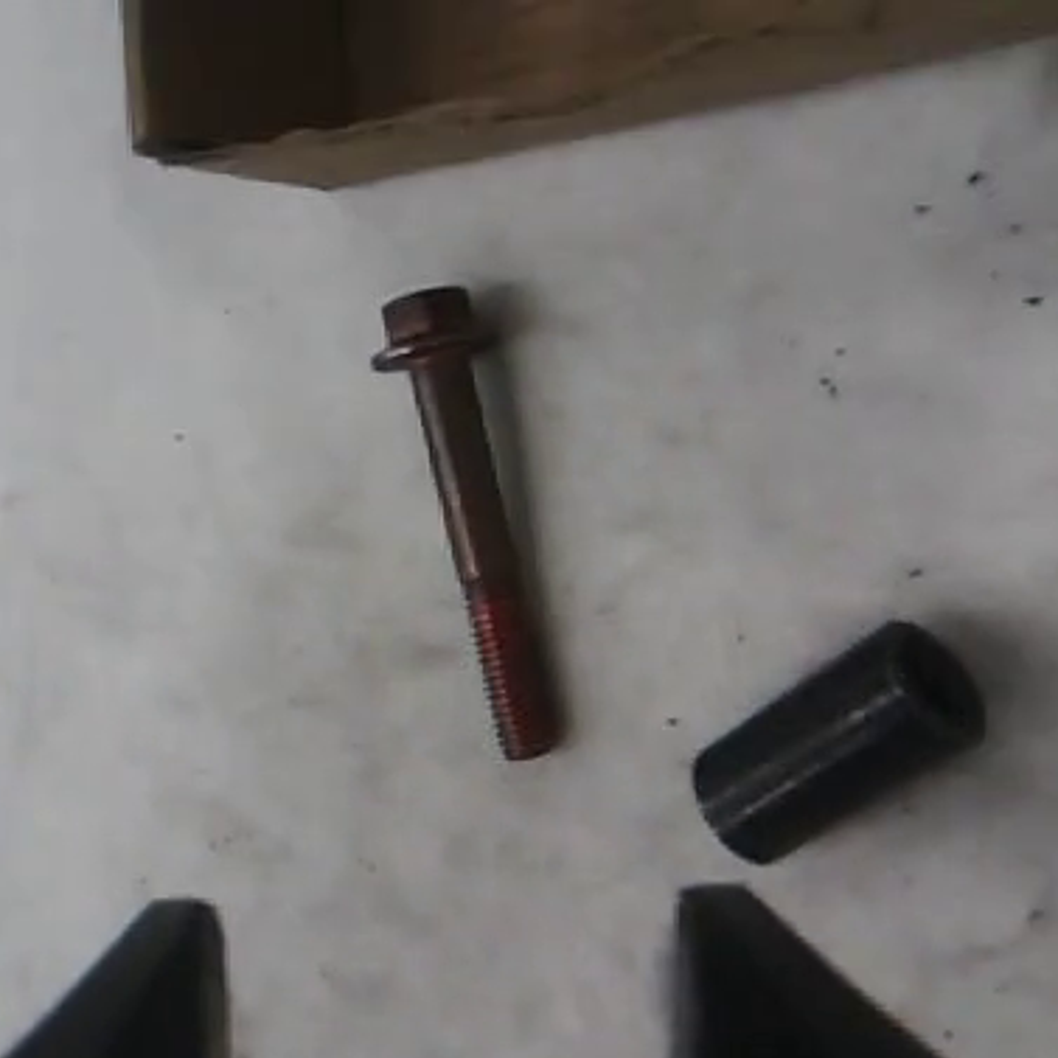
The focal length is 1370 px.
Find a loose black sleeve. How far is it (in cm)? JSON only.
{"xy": [834, 742], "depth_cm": 16.7}
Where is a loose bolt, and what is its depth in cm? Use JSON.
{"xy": [467, 523], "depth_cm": 21.2}
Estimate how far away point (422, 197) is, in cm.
22.5
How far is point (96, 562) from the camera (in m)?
0.292
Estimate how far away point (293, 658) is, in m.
0.254
